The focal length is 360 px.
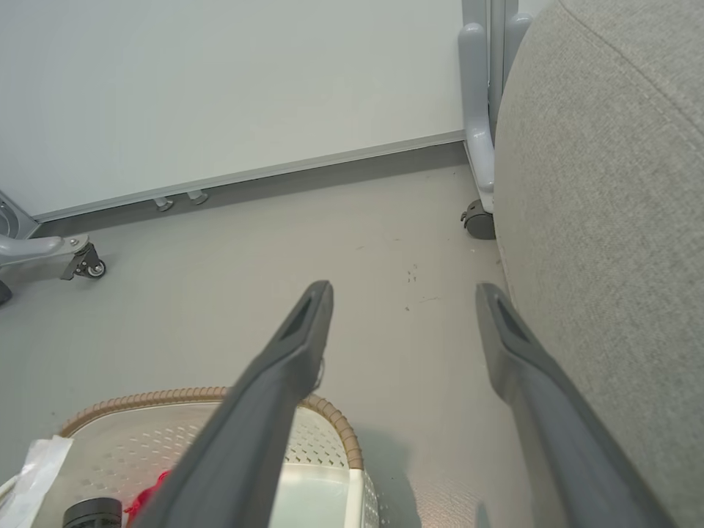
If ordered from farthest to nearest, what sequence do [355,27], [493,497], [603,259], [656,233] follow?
[355,27]
[493,497]
[603,259]
[656,233]

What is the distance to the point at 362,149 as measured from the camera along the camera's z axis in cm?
65.0

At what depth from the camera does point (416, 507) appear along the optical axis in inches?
13.44

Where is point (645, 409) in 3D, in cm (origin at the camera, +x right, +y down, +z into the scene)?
(10.1, 5.1, 11.3)

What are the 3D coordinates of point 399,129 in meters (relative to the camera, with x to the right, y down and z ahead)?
(0.082, -0.232, 0.615)

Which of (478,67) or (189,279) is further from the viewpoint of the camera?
(189,279)

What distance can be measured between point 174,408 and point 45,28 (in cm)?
59.0

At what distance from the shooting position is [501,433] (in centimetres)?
35.8

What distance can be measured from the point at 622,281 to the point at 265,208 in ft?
2.25

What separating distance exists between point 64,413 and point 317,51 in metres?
0.65

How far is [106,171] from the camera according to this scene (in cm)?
72.9

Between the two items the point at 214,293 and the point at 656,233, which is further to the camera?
the point at 214,293

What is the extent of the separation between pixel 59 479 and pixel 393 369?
12.97 inches

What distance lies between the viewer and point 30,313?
2.432 feet

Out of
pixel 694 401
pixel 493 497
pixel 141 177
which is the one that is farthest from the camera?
pixel 141 177

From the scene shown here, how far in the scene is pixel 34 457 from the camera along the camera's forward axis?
1.030 ft

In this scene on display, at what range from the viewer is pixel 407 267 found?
1.757 ft

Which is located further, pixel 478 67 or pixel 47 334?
pixel 47 334

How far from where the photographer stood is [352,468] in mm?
237

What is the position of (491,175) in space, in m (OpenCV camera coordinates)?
(0.205, -0.130, 0.511)

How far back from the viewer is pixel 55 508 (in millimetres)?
321

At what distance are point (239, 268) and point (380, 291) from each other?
265 millimetres

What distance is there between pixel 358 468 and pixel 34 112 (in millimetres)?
785
